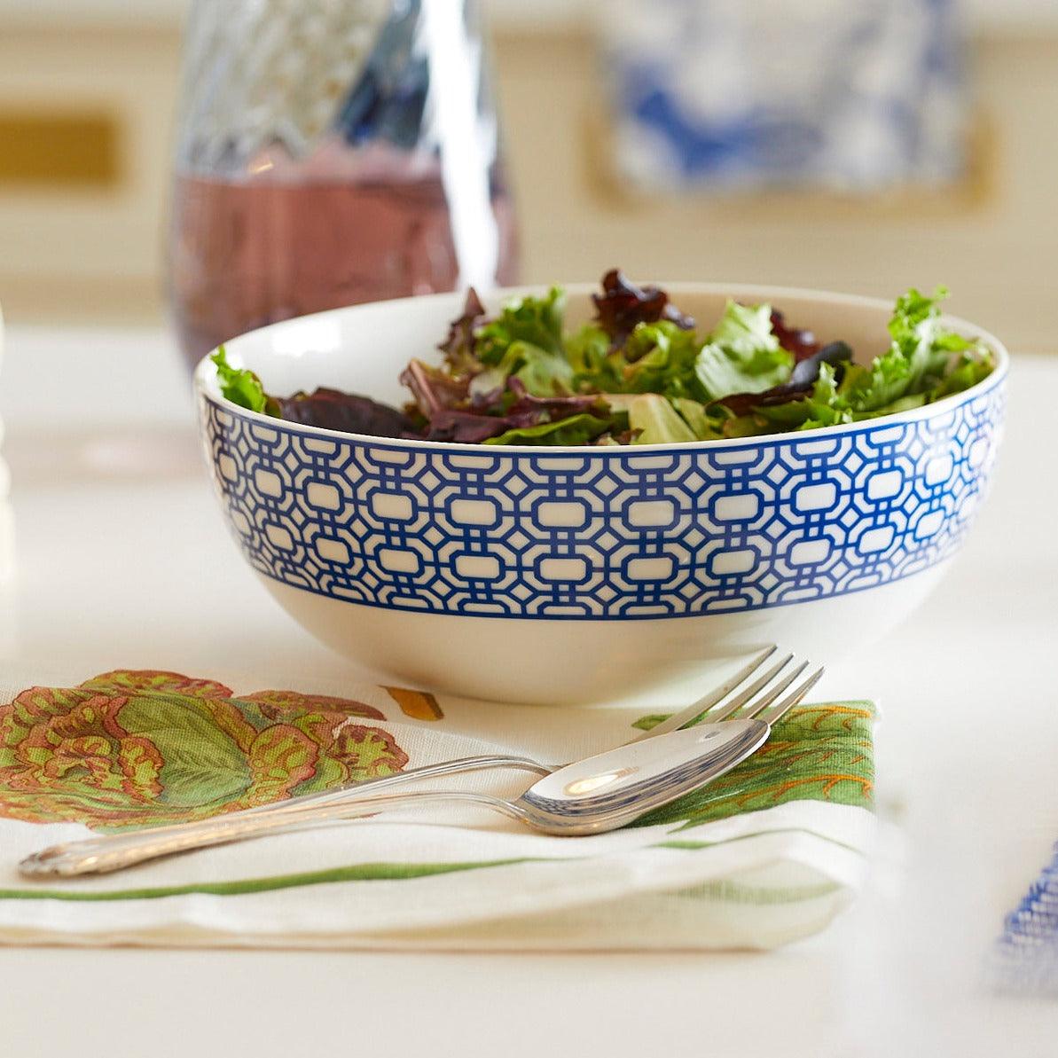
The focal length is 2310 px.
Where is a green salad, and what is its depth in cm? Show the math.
Pixel: (641, 376)
Edge pixels: (223, 392), (991, 360)
Size in the image = sqrt((991 - 223)^2 + (392 - 360)^2) = 769 px
True size ≈ 23.2 cm
Depth = focal length * true size / size in the image = 2310 * 23.2 / 769 = 69.7 cm
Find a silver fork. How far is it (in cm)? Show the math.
Pixel: (527, 806)
Edge pixels: (26, 870), (812, 685)
Size in the image = sqrt((812 - 26)^2 + (870 - 685)^2) = 807 px
True size ≈ 19.5 cm
Depth = focal length * true size / size in the image = 2310 * 19.5 / 807 = 55.8 cm
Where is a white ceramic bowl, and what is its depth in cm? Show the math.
Pixel: (590, 519)
Edge pixels: (228, 513), (964, 525)
Size in the image = sqrt((964 - 228)^2 + (525 - 513)^2) = 736 px
True size ≈ 19.2 cm
Depth = focal length * true size / size in the image = 2310 * 19.2 / 736 = 60.3 cm
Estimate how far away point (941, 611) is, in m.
0.715
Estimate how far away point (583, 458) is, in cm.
57.6
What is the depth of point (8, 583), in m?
0.767
